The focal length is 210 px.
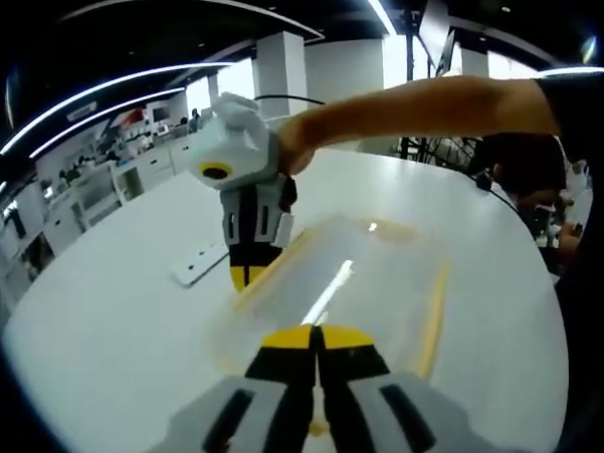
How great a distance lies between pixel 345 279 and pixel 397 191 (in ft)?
1.012

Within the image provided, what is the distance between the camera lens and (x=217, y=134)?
150 millimetres

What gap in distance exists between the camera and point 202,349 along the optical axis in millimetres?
185

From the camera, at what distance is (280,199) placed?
0.635 feet

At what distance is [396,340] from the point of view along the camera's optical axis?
0.593 ft

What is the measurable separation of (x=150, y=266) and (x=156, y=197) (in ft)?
1.287

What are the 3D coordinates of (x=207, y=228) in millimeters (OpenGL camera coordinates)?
(-187, -4, -390)

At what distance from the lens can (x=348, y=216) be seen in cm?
38.8

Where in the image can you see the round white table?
(108, 318)

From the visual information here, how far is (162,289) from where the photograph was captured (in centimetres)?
25.8

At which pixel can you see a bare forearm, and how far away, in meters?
(410,102), 0.169 meters

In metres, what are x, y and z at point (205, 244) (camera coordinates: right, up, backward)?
(-0.170, -0.031, -0.346)

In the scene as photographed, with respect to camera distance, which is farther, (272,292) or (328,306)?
(272,292)

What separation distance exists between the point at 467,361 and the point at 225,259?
13.83 inches

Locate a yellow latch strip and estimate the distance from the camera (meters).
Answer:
(430,318), 0.192 meters

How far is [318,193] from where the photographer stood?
0.478 m

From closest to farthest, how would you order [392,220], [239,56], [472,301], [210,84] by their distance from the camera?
[472,301]
[392,220]
[239,56]
[210,84]

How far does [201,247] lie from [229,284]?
11.2cm

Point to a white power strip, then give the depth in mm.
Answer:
(198, 261), 305 mm

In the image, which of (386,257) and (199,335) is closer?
(199,335)

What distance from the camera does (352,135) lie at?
214 millimetres
